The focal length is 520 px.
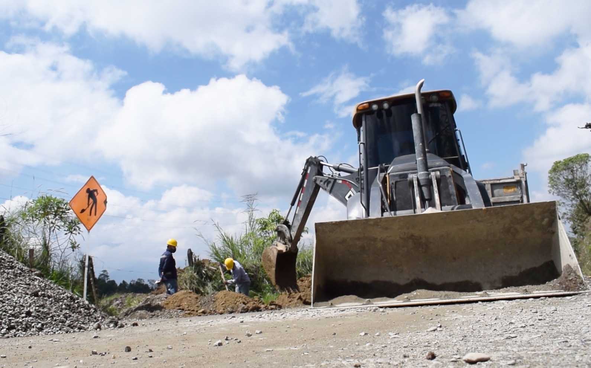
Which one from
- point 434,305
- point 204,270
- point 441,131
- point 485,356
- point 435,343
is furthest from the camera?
point 204,270

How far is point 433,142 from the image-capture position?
316 inches

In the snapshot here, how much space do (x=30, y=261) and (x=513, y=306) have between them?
882cm

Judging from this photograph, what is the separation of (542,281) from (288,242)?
16.6 feet

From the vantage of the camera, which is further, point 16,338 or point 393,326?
point 16,338

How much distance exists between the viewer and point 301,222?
32.9ft

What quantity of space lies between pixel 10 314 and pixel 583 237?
23.5m

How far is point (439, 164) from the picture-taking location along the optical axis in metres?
7.45

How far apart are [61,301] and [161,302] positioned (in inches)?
94.1

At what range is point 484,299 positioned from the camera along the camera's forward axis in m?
5.48

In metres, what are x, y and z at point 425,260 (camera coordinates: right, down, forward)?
(1.64, 0.96, 6.56)

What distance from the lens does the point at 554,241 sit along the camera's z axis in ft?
20.0

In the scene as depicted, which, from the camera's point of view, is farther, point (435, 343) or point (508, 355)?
point (435, 343)

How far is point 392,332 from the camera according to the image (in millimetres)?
4047

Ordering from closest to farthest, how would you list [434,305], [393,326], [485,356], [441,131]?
[485,356], [393,326], [434,305], [441,131]

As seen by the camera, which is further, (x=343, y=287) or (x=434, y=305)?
(x=343, y=287)

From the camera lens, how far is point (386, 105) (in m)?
8.26

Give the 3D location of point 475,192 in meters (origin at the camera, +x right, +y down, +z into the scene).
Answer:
(2.39, 0.12, 6.93)

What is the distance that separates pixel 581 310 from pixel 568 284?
1.43 metres

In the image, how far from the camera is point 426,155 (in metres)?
7.17

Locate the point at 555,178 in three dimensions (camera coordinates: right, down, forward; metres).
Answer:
(13.34, -0.26, 26.73)

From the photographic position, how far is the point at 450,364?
265cm

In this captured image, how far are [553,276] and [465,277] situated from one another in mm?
973
